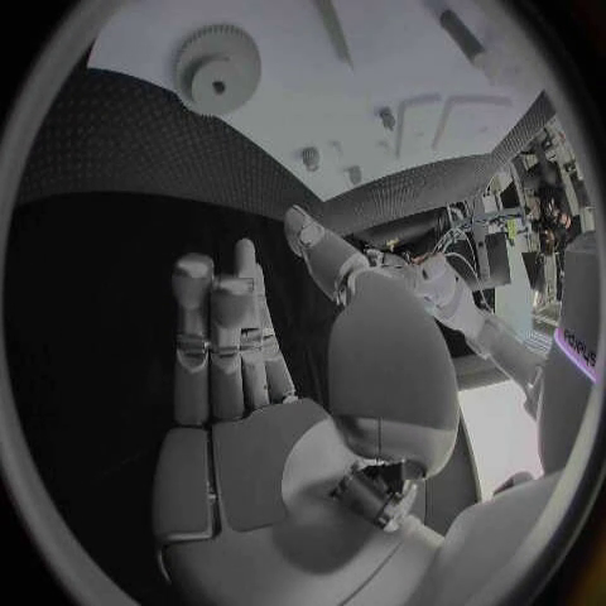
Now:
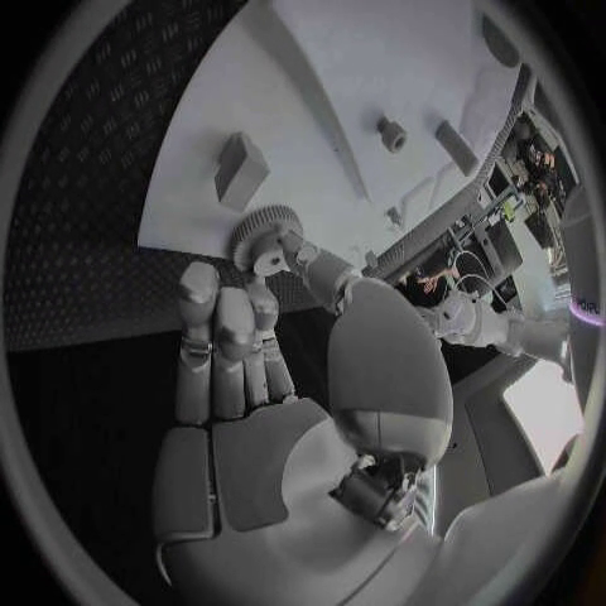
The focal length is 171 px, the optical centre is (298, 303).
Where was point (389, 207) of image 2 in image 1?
[382, 106]
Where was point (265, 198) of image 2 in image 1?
[220, 18]
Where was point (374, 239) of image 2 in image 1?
[361, 147]
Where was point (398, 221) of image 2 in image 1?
[392, 128]
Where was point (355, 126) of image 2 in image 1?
out of view
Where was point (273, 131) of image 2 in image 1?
out of view
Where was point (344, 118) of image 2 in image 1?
out of view
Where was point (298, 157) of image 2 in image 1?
out of view
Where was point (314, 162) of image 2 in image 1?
out of view
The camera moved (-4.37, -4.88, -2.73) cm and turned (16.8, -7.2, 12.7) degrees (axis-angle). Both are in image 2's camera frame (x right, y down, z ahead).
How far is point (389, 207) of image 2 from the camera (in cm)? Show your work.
Same point in image 1: (382, 106)
Lens distortion: too large to triangulate
Estimated depth: about 18.8 cm
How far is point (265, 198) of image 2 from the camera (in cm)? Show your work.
Same point in image 1: (220, 18)
Lens distortion: too large to triangulate
Estimated depth: about 10.7 cm
